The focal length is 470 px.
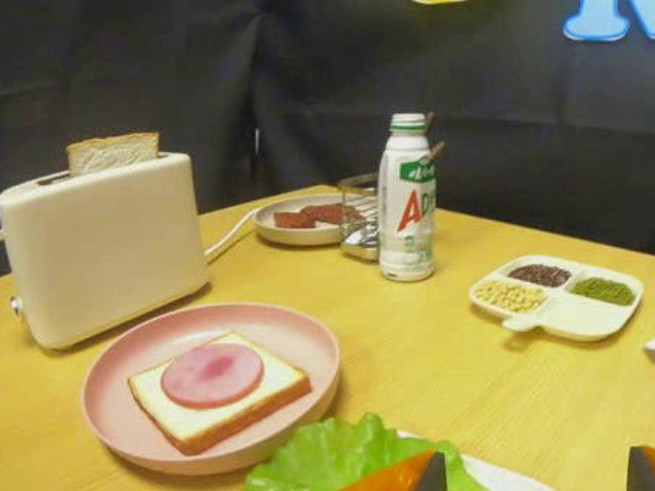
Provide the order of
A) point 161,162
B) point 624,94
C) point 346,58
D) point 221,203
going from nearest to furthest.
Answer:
1. point 161,162
2. point 624,94
3. point 346,58
4. point 221,203

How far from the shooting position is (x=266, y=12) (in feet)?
3.509

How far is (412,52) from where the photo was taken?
31.68 inches

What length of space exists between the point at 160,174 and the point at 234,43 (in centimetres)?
94.0

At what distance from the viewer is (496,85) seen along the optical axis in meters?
0.701

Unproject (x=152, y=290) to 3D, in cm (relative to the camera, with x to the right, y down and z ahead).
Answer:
(-17.4, 4.4, 43.1)

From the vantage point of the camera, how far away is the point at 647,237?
589 mm

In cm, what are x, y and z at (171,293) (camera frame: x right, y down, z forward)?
(-15.9, 4.8, 44.8)

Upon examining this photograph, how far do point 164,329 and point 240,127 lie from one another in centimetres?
101.6

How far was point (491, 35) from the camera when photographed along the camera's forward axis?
2.222 ft

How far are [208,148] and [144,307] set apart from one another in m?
0.897

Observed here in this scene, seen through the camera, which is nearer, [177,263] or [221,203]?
[177,263]

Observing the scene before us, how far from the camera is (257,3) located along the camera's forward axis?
1.090 meters

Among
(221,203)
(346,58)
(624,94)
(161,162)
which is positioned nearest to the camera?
(161,162)

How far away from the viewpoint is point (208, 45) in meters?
1.127

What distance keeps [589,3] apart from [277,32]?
748mm

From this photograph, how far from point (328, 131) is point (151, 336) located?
0.767m

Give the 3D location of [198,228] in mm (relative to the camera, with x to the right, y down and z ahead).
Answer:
(-131, -19, 458)

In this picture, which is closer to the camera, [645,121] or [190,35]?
[645,121]

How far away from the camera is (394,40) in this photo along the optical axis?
0.827 m

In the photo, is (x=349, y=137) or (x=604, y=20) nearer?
(x=604, y=20)

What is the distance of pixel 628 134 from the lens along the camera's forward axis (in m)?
0.563

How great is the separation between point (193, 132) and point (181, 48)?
10.13 inches
